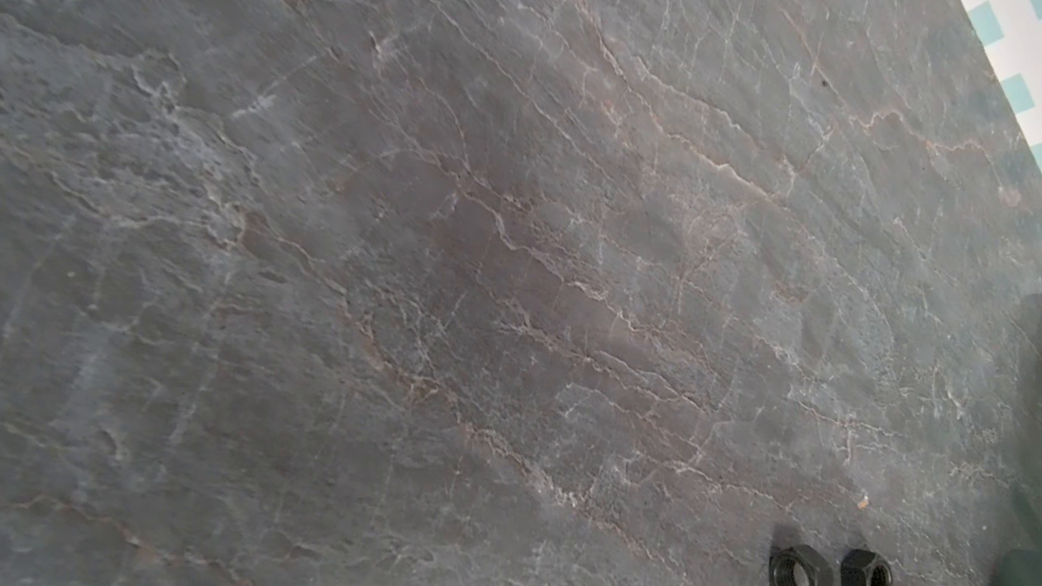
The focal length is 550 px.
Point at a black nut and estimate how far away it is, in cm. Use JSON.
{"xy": [796, 566], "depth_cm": 22.3}
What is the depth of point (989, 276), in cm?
35.7
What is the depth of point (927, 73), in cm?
34.5
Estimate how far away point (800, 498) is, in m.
0.237
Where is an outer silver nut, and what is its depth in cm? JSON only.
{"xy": [862, 569], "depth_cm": 23.9}
